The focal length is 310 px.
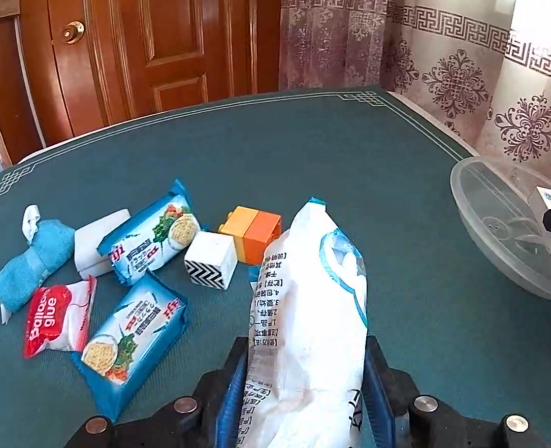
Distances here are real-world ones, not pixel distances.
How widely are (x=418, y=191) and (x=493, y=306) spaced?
15.6cm

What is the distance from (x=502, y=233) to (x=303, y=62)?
0.562 metres

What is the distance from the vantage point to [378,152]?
0.382m

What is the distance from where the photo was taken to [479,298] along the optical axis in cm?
21.5

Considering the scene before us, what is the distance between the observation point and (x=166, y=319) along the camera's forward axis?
18.9 centimetres

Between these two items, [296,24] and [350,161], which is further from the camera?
[296,24]

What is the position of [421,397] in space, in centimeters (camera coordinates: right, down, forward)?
(3.9, 4.7, 6.9)

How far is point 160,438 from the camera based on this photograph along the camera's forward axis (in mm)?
58

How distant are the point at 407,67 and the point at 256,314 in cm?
60.0

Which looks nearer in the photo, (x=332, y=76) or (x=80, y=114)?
(x=332, y=76)

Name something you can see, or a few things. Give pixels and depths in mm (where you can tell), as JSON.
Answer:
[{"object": "blue towel", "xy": [32, 262]}, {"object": "orange-yellow block", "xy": [253, 234], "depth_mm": 231}, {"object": "bowl", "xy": [489, 216], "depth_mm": 287}, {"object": "chevron cube", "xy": [211, 259], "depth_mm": 216}, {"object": "white box", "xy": [96, 242]}, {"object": "teal table", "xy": [357, 150], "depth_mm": 384}]

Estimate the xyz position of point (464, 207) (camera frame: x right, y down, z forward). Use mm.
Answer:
(171, -19, 248)

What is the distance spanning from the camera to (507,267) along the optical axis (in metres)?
0.216

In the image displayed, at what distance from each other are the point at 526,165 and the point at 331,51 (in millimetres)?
424

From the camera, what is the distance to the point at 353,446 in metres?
0.073

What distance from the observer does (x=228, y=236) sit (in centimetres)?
23.2

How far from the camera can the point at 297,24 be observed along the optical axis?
612 mm

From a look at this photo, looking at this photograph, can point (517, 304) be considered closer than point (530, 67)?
Yes
